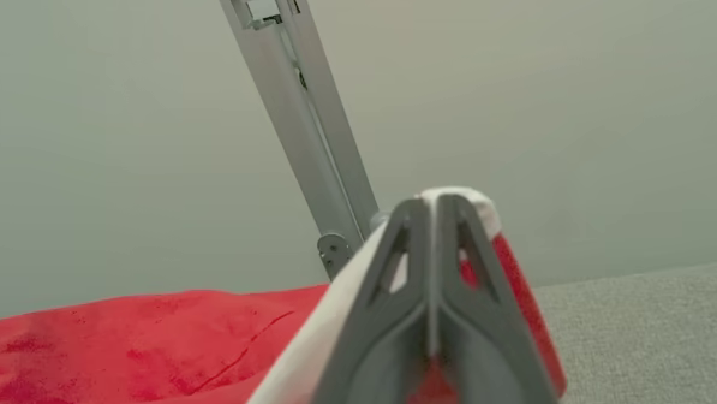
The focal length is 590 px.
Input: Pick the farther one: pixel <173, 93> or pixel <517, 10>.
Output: pixel <173, 93>
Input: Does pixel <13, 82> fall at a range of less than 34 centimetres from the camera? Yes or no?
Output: No
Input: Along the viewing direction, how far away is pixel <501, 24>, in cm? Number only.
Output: 51.6
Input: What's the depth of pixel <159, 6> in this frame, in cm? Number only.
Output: 56.1
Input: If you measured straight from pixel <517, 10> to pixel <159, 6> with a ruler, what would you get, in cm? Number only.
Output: 33.1
